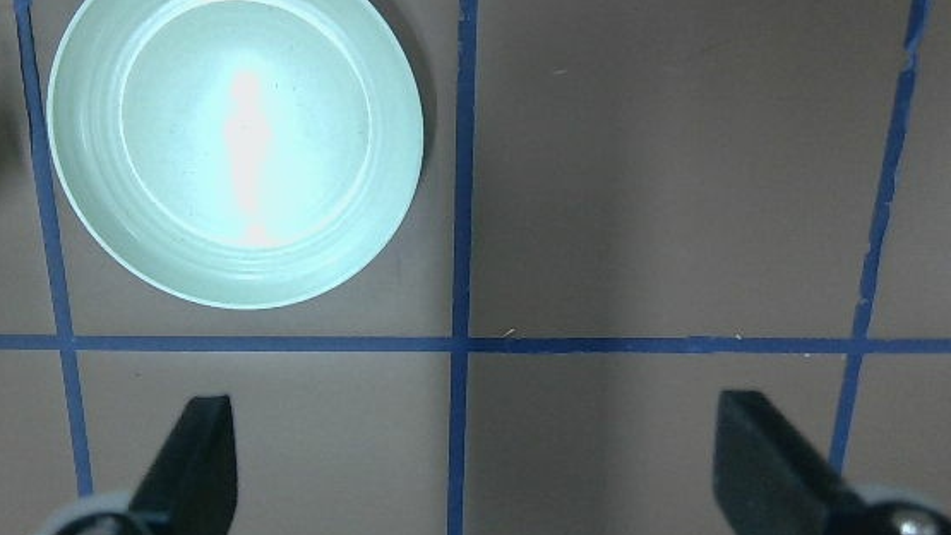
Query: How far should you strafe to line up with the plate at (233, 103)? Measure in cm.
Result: left by 11.8 centimetres
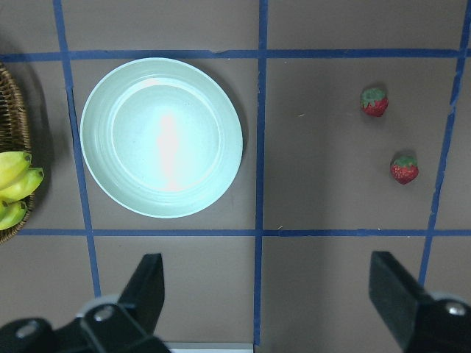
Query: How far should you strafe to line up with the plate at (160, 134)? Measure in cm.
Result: left by 12.0 centimetres
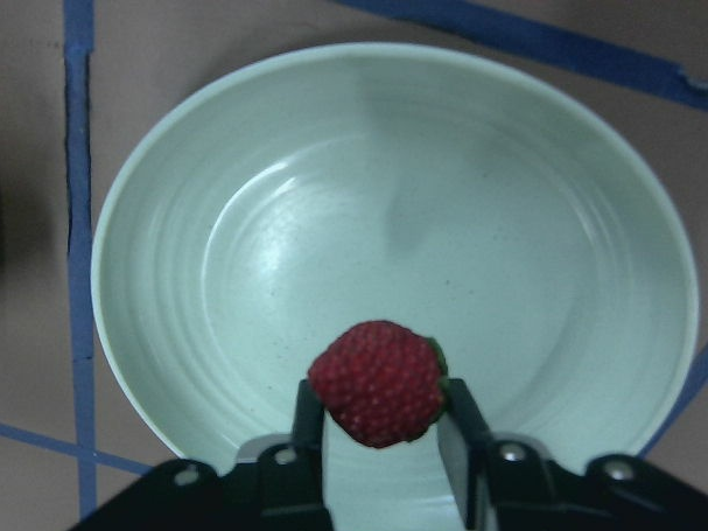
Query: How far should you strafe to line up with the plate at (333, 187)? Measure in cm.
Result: left by 1.6 centimetres
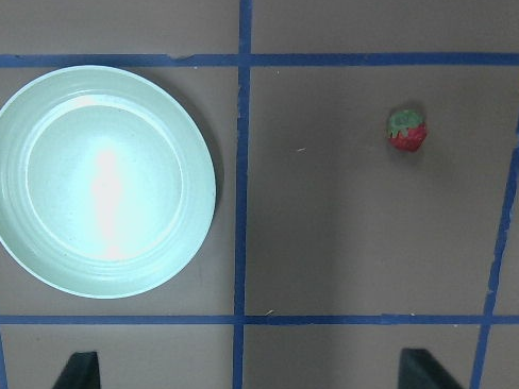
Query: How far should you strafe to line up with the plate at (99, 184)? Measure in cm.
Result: left by 11.8 centimetres
